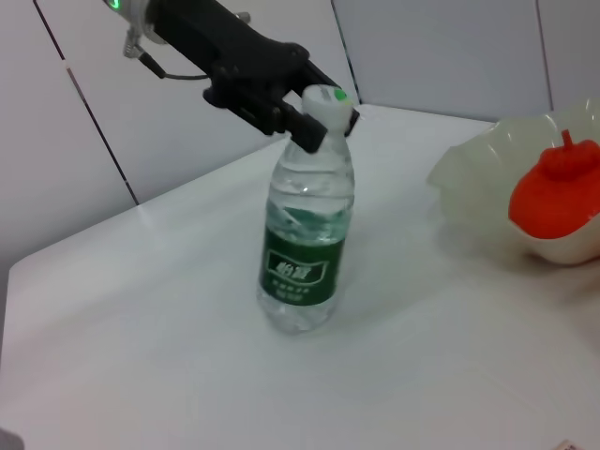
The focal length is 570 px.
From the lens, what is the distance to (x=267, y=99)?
367 millimetres

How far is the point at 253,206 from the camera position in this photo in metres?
0.698

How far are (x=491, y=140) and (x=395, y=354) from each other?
0.767 ft

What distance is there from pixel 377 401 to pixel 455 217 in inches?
5.96

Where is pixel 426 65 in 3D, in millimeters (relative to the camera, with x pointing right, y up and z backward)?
(158, 212, -753)

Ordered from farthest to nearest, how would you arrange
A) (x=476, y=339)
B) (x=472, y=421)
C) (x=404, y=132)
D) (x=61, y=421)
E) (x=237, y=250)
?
(x=404, y=132) > (x=237, y=250) > (x=61, y=421) > (x=476, y=339) > (x=472, y=421)

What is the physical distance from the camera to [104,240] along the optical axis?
76.1 cm

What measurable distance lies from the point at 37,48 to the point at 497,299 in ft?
2.196

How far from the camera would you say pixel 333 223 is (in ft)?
1.265

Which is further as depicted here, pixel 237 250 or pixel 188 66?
pixel 188 66

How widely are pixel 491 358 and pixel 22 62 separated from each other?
2.289 feet

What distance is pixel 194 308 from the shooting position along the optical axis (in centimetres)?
52.1

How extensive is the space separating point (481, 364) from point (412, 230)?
19.2 centimetres

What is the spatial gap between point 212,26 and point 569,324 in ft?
0.970

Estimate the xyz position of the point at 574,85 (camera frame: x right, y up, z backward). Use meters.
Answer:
(0.262, 0.137, -0.560)

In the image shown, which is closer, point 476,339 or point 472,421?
point 472,421

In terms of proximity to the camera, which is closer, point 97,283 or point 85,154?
point 97,283

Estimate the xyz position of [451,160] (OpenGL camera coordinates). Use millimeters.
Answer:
(123, 55, -481)

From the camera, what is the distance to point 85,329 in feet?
1.818

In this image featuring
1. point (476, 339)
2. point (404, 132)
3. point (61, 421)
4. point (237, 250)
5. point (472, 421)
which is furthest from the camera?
point (404, 132)

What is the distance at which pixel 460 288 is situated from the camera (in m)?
0.419

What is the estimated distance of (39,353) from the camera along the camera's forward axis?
21.18 inches

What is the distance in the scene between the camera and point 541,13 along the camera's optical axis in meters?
0.554
